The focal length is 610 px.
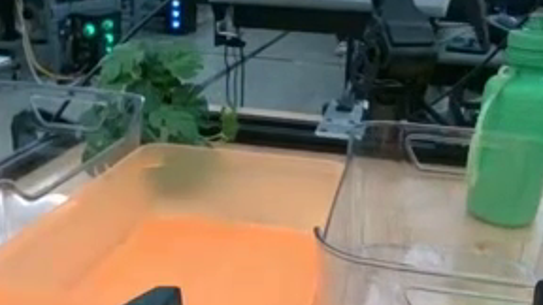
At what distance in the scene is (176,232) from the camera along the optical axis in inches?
21.12

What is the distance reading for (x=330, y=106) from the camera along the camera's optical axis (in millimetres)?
877

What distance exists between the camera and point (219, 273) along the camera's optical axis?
18.48 inches

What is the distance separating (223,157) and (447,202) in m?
0.197

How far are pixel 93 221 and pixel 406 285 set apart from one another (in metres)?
0.263

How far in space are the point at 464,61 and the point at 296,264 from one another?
0.381 meters

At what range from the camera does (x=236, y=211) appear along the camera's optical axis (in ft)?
1.819

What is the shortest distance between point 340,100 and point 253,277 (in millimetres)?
455

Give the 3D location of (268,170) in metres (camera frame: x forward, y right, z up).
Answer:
(0.536, -0.002, -0.016)

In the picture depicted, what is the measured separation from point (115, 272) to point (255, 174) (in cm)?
14.7

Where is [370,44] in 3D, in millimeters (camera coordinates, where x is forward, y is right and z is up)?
(720, 116, 126)

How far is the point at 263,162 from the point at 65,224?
18.1cm

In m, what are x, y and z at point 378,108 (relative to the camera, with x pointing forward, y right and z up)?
(0.749, 0.131, 0.053)

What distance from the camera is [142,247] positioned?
1.662 ft

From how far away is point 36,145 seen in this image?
27.22 inches

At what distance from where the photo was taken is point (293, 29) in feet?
3.980

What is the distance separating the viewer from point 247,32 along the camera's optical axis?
1365mm

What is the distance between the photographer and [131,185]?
1.713 feet
